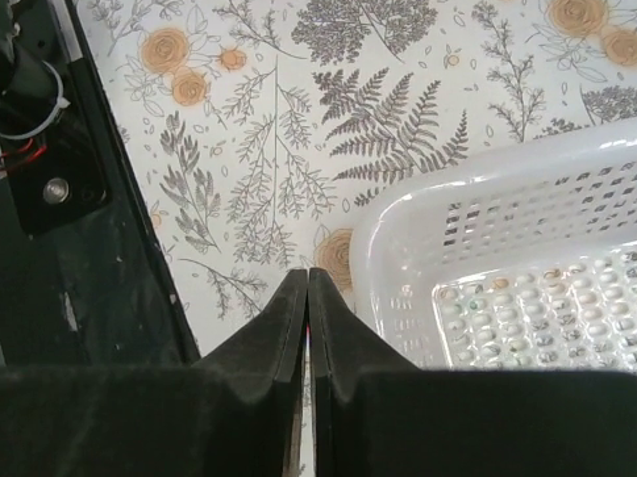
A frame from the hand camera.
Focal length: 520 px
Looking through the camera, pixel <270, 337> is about 9.4 centimetres away.
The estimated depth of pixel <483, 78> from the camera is 35.4 centimetres.
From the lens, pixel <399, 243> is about 25.1 centimetres away.
